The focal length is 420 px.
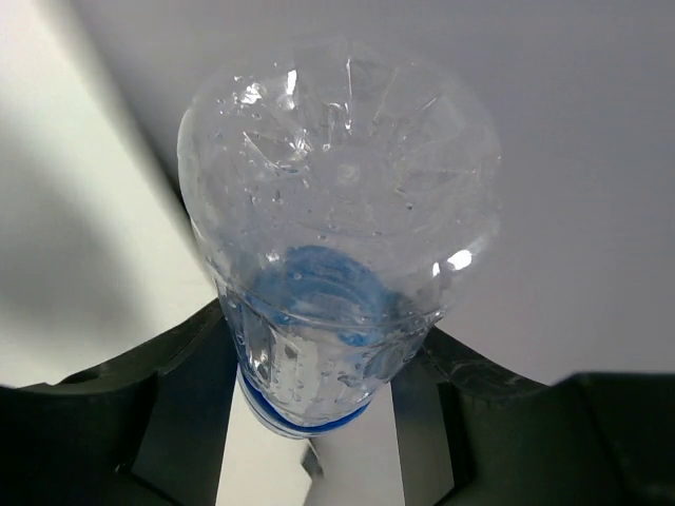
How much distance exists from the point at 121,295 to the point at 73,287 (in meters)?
0.033

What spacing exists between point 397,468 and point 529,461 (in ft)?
2.151

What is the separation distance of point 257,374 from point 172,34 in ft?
0.593

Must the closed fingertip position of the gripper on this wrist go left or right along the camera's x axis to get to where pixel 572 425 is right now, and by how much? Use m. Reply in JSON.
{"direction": "right", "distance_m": 0.028}

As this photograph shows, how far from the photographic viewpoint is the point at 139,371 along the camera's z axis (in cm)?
7.8

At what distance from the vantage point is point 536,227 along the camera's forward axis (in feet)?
0.706

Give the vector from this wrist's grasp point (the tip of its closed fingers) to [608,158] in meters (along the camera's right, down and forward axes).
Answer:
(0.124, -0.059, 0.025)

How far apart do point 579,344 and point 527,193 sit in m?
0.130

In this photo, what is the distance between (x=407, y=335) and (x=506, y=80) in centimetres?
12.3

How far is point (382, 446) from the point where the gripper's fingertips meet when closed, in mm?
511

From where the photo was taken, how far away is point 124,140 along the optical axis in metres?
0.225

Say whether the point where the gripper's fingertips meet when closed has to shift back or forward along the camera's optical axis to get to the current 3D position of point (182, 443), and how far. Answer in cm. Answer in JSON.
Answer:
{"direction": "back", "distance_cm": 6.2}

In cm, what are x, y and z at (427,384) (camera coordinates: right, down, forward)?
(1.9, 2.5, 8.1)

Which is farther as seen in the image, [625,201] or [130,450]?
[625,201]

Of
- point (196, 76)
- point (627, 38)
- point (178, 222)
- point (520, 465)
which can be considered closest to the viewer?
point (520, 465)

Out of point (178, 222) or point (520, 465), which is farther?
point (178, 222)

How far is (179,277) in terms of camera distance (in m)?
0.289

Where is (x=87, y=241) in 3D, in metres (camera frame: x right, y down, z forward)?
(-0.128, -0.008, 0.217)

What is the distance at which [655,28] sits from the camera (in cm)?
13.8

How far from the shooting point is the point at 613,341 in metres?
0.255

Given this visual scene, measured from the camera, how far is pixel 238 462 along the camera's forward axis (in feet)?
1.421

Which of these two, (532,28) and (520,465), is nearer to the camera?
(520,465)

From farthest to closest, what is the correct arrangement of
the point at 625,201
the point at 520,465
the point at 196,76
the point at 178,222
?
the point at 178,222, the point at 196,76, the point at 625,201, the point at 520,465

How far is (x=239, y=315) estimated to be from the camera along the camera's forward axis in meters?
0.134

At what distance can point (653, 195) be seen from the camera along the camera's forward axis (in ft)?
0.584

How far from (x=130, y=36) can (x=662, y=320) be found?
321mm

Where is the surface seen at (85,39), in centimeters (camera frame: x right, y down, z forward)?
(-11.5, -10.3, 19.4)
